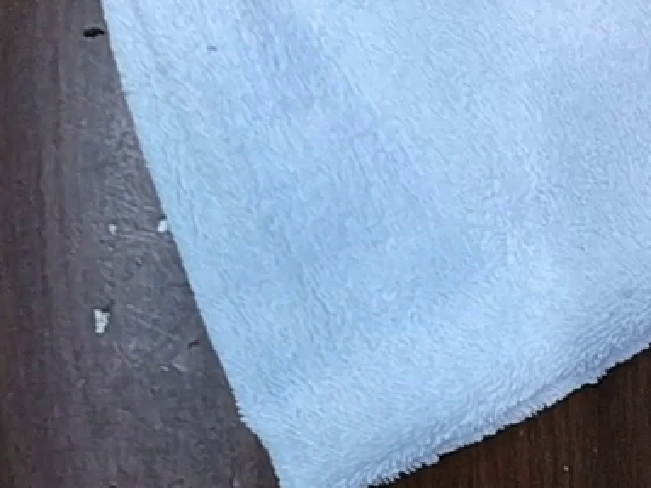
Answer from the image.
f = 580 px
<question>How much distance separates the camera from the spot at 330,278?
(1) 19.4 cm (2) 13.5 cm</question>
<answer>(2)</answer>
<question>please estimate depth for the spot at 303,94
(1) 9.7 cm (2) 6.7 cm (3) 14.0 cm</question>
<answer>(3)</answer>
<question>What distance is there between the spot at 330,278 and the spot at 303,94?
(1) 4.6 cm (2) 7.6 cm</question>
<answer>(1)</answer>
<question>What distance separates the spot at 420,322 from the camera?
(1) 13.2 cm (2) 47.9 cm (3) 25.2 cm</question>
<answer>(1)</answer>
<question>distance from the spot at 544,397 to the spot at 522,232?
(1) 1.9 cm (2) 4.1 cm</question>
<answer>(2)</answer>
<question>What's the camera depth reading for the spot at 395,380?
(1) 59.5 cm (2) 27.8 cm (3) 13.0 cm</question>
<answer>(3)</answer>
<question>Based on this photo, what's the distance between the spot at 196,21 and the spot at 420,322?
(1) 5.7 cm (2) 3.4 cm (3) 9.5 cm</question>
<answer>(3)</answer>
